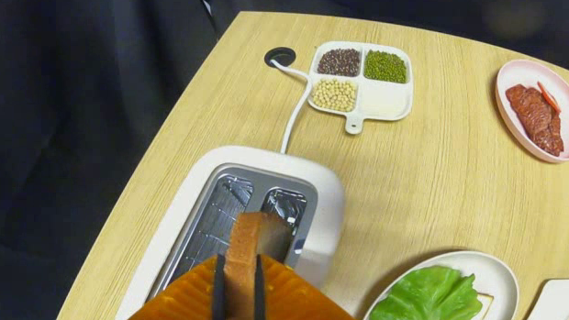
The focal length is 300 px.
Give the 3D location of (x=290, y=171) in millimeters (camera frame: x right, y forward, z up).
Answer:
(4, 210, -10)

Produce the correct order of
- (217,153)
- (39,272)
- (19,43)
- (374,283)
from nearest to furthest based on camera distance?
(217,153)
(374,283)
(19,43)
(39,272)

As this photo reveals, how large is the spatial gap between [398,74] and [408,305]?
0.363m

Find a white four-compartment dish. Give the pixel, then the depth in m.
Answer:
[384, 104], 0.405 m

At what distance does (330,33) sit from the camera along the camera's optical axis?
515 mm

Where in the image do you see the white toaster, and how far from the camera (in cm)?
[319,214], 19.4 cm

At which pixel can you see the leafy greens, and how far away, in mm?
(429, 305), 262 mm

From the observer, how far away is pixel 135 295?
18.2 centimetres

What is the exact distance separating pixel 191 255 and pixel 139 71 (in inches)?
28.58

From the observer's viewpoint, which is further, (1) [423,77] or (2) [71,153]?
(2) [71,153]

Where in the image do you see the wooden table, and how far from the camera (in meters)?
(443, 191), 0.348 meters

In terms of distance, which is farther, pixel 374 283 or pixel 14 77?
pixel 14 77

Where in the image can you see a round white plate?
(503, 282)

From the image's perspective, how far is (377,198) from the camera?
1.185 ft

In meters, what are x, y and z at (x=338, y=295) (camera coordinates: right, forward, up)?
(0.066, 0.309, -0.178)

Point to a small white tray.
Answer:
(549,314)

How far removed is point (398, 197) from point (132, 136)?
779mm

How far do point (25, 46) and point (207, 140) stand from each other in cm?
53.0

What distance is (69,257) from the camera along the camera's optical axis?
0.648 m

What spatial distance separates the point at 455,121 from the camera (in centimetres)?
38.7

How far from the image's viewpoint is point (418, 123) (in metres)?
0.397

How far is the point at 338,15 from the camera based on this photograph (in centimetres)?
66.9

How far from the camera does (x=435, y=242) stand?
0.320 m
